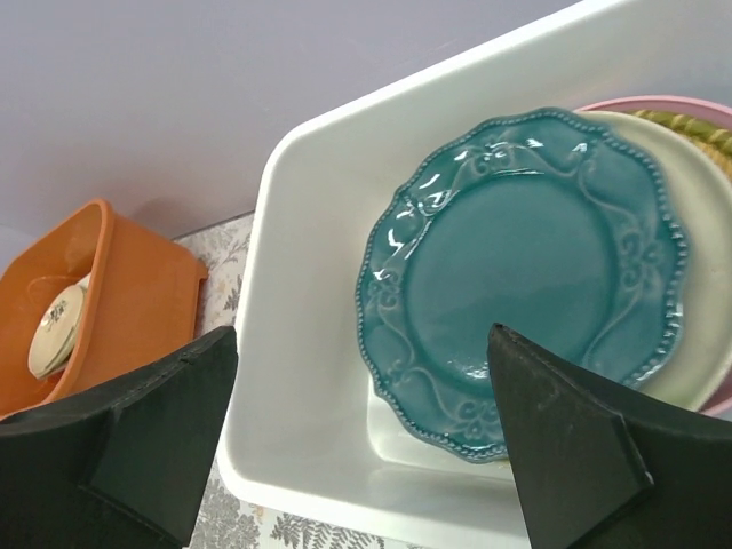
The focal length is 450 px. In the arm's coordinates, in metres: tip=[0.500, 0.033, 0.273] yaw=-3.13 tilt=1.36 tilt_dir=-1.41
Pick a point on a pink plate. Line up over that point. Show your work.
Pink plate: pixel (715, 113)
Spot straight below the gripper: (503, 398)
Error right in the picture: about 0.133 m
Error up in the picture: about 0.130 m
Picture right, in the arm's axes = (cos(yaw), sin(yaw)) = (cos(-3.13), sin(-3.13)) = (-1.000, -0.012)
Picture up, in the arm's axes = (-sin(yaw), cos(yaw)) = (0.012, -1.000)
Move = error right * picture right + error up * picture up = 0.133 * (-1.000, -0.012) + 0.130 * (0.012, -1.000) = (-0.131, -0.132) m
New position = tip + move = (0.500, 0.033) + (-0.131, -0.132) = (0.369, -0.099) m
Distance to move = sqrt((-0.131)^2 + (-0.132)^2) = 0.186 m
Lined up before moving (within 0.02 m)? 0.186 >= 0.02, so no
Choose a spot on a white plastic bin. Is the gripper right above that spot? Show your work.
White plastic bin: pixel (313, 448)
Spot straight below the gripper: (503, 398)
Error right in the picture: about -0.164 m
Error up in the picture: about -0.018 m
Picture right, in the arm's axes = (cos(yaw), sin(yaw)) = (cos(-3.13), sin(-3.13)) = (-1.000, -0.012)
Picture up, in the arm's axes = (-sin(yaw), cos(yaw)) = (0.012, -1.000)
Move = error right * picture right + error up * picture up = -0.164 * (-1.000, -0.012) + (-0.018) * (0.012, -1.000) = (0.164, 0.020) m
New position = tip + move = (0.500, 0.033) + (0.164, 0.020) = (0.664, 0.053) m
Distance to move = sqrt(0.164^2 + 0.020^2) = 0.165 m
Lined up (within 0.02 m)? 0.165 >= 0.02, so no
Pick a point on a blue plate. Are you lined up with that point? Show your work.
Blue plate: pixel (538, 225)
Spot straight below the gripper: (503, 398)
Error right in the picture: about 0.037 m
Error up in the picture: about 0.092 m
Picture right, in the arm's axes = (cos(yaw), sin(yaw)) = (cos(-3.13), sin(-3.13)) = (-1.000, -0.012)
Picture up, in the arm's axes = (-sin(yaw), cos(yaw)) = (0.012, -1.000)
Move = error right * picture right + error up * picture up = 0.037 * (-1.000, -0.012) + 0.092 * (0.012, -1.000) = (-0.036, -0.092) m
New position = tip + move = (0.500, 0.033) + (-0.036, -0.092) = (0.464, -0.059) m
Distance to move = sqrt((-0.036)^2 + (-0.092)^2) = 0.099 m
Lined up (within 0.02 m)? 0.099 >= 0.02, so no
